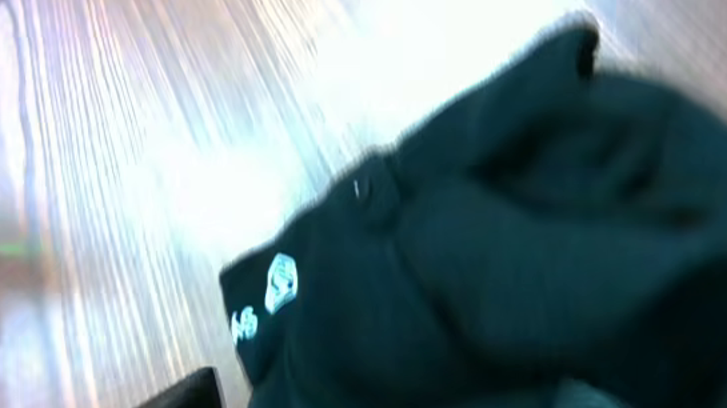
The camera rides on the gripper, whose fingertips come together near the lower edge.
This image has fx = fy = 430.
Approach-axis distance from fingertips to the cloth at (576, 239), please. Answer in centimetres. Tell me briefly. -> 6.7 cm in the pointing direction.
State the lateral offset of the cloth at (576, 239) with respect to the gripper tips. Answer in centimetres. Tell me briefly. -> 6.3 cm to the right.
